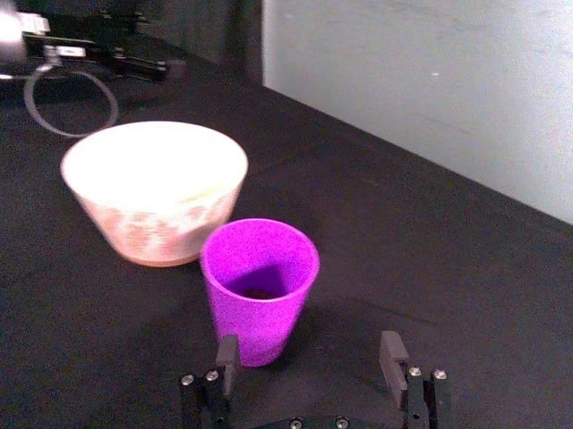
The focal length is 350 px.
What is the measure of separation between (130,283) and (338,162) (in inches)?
11.66

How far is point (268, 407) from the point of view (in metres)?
0.211

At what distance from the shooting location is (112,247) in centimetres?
29.3

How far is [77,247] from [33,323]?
2.86 inches

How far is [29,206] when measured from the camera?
0.322m

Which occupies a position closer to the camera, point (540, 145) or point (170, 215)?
point (170, 215)

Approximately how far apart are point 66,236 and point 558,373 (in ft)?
1.314

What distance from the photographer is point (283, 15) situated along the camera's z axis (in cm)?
90.4

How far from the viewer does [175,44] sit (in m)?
0.893

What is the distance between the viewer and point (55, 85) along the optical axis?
0.536 metres

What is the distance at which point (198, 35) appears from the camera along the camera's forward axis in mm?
899

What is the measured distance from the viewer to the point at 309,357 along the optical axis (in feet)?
0.787

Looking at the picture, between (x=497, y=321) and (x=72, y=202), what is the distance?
393 mm

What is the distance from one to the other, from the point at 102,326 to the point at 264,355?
11.3 cm

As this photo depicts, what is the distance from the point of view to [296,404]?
214 mm

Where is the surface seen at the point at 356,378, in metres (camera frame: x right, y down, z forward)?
(0.047, 0.109, 0.233)

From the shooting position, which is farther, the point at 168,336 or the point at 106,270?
the point at 106,270

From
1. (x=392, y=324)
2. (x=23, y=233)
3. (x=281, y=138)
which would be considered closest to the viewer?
(x=392, y=324)

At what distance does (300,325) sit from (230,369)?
0.127 meters

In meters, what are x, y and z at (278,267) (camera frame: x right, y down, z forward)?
(-0.005, 0.036, 0.239)

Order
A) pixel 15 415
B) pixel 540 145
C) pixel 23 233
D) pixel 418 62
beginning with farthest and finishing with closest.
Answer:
pixel 418 62 > pixel 540 145 > pixel 23 233 > pixel 15 415

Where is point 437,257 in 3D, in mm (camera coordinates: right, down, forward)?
(147, 42, 341)

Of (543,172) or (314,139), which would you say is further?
(543,172)
